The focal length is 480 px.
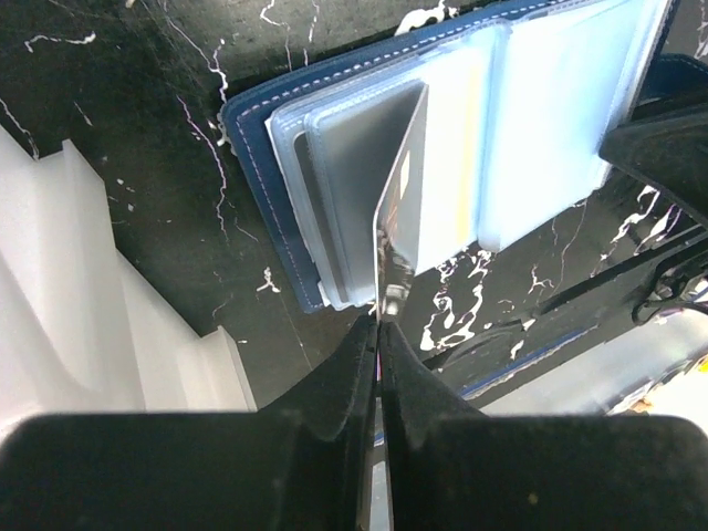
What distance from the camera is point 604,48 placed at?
15.4 cm

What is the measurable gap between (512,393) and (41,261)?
0.421m

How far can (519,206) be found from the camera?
0.194 metres

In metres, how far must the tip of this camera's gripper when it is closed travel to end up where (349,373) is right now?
0.052

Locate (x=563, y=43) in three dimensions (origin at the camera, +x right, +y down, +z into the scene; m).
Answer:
(0.065, -0.069, 0.143)

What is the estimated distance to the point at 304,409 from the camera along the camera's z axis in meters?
0.080

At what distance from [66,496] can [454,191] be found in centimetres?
16.0

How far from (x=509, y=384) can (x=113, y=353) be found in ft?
1.254

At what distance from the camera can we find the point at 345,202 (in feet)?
0.503

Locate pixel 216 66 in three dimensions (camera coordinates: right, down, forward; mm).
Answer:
(-34, -49, 120)

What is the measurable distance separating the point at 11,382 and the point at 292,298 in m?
0.138

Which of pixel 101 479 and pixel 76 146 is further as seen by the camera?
pixel 76 146

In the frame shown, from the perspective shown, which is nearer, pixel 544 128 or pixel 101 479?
pixel 101 479

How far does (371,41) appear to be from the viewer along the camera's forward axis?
131 mm

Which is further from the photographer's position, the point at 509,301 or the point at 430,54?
the point at 509,301

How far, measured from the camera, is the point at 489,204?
186 mm

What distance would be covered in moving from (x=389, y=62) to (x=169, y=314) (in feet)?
0.355

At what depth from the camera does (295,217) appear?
0.506 feet

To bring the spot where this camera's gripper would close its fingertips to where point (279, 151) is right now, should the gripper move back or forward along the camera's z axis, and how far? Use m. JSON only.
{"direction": "back", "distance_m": 0.018}

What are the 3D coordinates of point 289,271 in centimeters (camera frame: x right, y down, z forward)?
(-2.4, 0.2, 18.3)

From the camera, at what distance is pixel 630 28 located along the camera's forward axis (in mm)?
154

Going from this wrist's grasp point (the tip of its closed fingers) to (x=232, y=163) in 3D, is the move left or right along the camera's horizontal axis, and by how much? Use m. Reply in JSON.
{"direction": "left", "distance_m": 0.042}

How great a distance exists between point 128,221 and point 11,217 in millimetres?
48

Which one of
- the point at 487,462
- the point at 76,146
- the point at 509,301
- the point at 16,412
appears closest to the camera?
the point at 487,462

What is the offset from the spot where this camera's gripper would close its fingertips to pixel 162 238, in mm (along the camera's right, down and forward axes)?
(-66, -27, 1)

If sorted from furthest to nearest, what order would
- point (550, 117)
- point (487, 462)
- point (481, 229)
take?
point (481, 229) → point (550, 117) → point (487, 462)

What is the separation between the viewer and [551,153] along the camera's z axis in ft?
0.596
